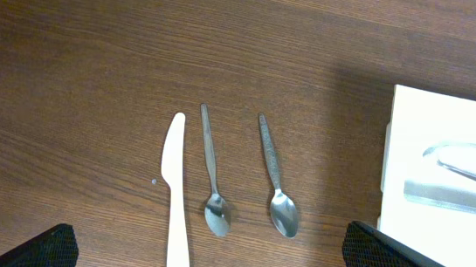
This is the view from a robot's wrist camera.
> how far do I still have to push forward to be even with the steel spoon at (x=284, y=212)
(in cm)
16.3 cm
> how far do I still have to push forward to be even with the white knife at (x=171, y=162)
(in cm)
19.1 cm
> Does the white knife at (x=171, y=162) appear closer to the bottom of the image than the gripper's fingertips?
no
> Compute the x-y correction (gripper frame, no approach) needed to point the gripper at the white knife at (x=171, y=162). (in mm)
left: 43 mm, then down: 85 mm
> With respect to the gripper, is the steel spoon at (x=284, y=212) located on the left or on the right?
right
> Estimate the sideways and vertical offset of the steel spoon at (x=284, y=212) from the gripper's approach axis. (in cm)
right: 7.6 cm, then down: 12.8 cm
